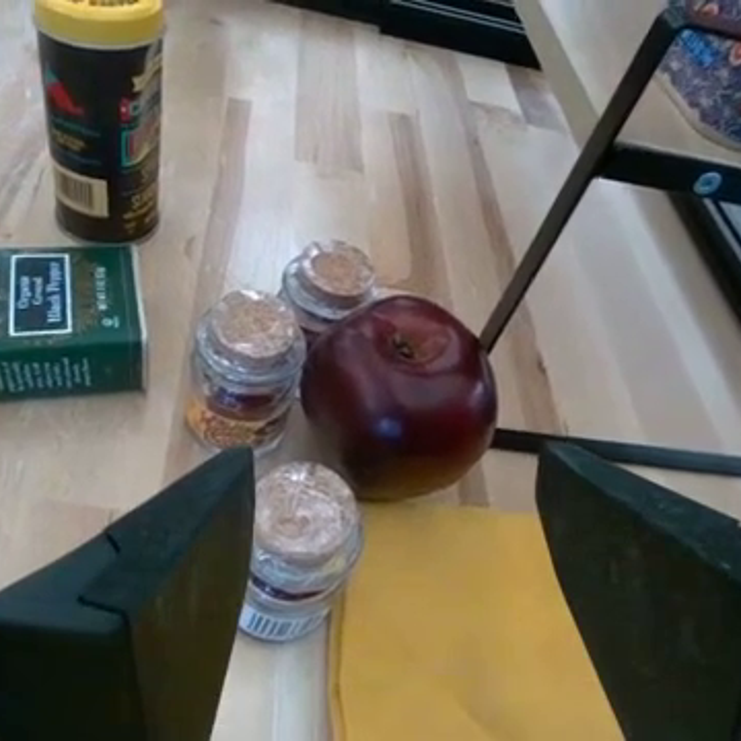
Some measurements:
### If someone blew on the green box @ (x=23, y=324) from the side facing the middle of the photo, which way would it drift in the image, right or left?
left

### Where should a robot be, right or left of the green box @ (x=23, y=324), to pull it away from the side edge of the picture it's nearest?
right

